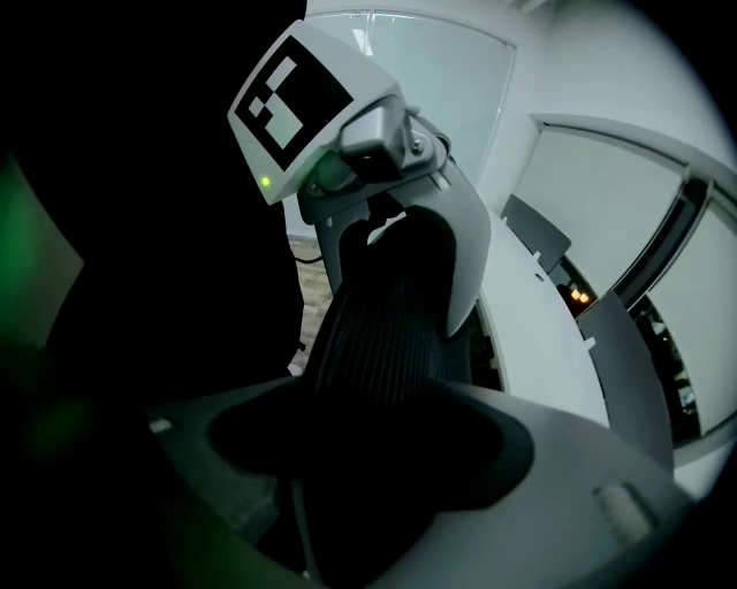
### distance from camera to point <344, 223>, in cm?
It's 11.1 cm away.

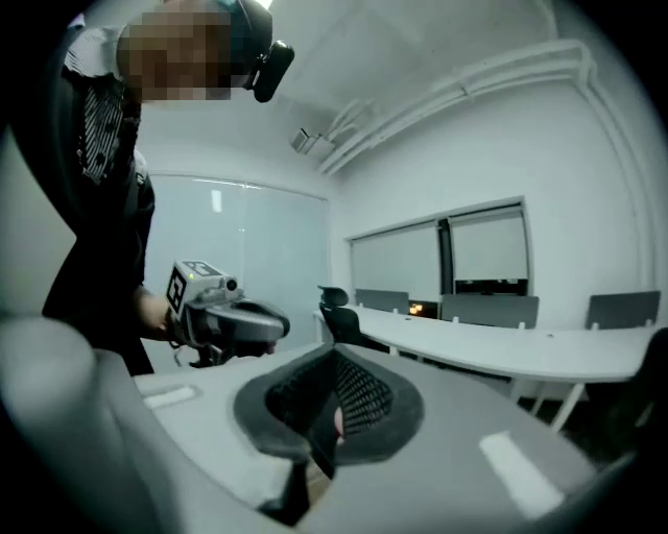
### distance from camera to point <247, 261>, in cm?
It's 155.1 cm away.

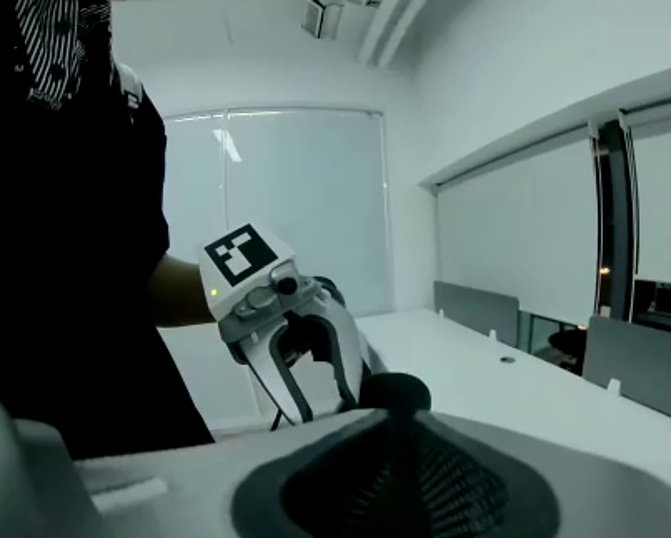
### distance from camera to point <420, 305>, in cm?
It's 193.2 cm away.

